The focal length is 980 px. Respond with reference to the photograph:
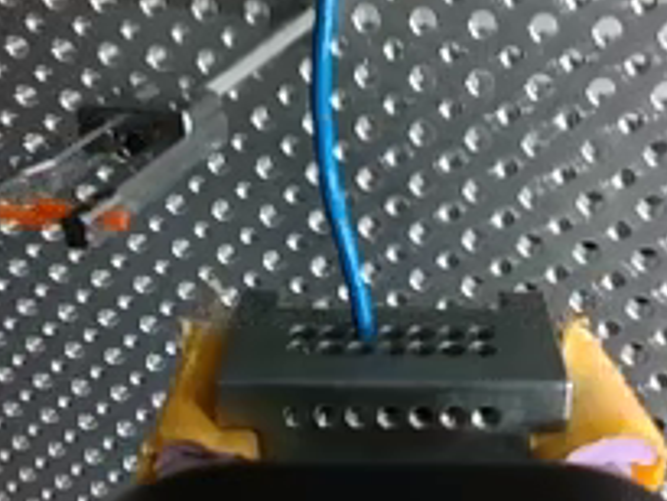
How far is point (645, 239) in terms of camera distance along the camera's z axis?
33.4 centimetres

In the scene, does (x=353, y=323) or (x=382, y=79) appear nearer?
(x=353, y=323)

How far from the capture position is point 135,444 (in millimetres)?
463

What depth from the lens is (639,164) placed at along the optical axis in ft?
1.06

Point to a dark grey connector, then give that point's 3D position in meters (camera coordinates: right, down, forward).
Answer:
(392, 346), at (0.008, 0.012, 0.126)

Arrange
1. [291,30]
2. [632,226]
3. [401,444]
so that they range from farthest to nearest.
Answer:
[632,226]
[291,30]
[401,444]

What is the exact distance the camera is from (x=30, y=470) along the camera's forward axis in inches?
19.65

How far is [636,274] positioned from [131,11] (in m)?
0.20

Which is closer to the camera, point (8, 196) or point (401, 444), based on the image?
point (401, 444)

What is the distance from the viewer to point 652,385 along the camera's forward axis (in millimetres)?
361

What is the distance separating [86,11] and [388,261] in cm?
14.6

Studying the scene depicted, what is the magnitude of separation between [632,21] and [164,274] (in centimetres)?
21.3

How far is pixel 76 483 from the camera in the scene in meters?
0.49

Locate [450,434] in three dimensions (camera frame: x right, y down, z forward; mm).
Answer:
(14, 22, 118)

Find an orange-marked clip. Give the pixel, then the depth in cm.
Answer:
[170, 161], 22.3 cm

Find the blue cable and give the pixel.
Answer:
(323, 73)

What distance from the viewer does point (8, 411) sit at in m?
0.48

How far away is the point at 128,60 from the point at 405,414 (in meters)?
0.28

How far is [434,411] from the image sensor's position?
0.12m

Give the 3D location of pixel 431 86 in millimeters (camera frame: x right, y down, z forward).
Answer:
(34, -57, 334)
